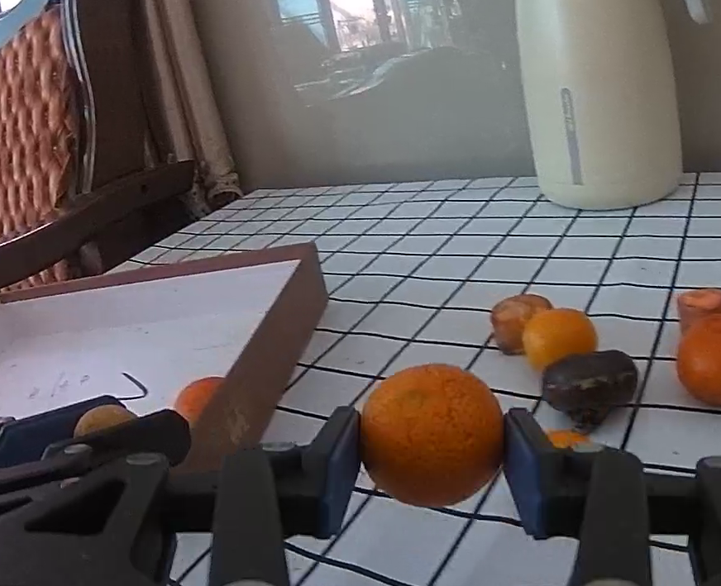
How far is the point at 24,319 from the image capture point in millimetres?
508

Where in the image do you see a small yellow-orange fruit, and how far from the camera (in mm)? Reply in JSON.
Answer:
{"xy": [560, 339], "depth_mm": 278}

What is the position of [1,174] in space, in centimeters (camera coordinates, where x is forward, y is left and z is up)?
(89.0, 60.4, 18.8)

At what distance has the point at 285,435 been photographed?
30.6 cm

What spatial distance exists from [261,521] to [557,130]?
17.91 inches

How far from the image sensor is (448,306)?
1.293 ft

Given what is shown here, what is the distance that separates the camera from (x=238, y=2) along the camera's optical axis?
0.759 metres

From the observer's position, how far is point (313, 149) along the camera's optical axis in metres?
0.793

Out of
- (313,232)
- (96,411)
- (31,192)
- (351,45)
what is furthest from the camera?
(31,192)

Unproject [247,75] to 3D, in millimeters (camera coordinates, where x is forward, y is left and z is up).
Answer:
(803, 160, 295)

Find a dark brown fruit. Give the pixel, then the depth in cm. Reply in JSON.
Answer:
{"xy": [590, 382], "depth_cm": 23.7}

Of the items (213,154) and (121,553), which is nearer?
(121,553)

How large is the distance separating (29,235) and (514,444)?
0.659 meters

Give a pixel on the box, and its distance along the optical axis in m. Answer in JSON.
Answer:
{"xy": [250, 368], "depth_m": 0.303}

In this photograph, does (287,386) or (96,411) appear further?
(287,386)

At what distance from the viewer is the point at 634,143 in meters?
0.442

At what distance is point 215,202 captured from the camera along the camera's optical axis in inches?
34.38

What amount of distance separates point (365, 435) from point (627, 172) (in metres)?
0.405

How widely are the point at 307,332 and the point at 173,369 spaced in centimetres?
9.5

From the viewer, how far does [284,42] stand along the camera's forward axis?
0.747 metres
